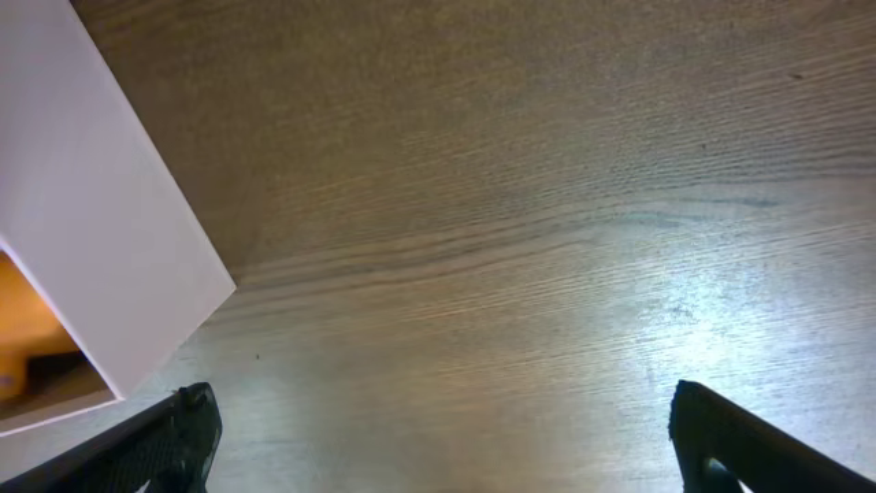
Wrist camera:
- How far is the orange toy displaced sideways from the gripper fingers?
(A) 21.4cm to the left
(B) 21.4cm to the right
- (A)
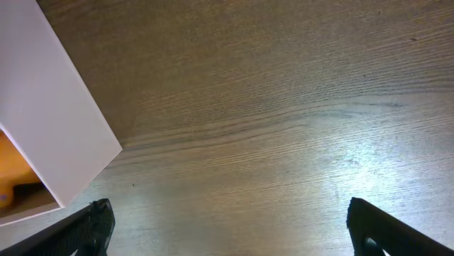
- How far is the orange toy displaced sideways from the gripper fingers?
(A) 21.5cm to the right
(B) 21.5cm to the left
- (B)
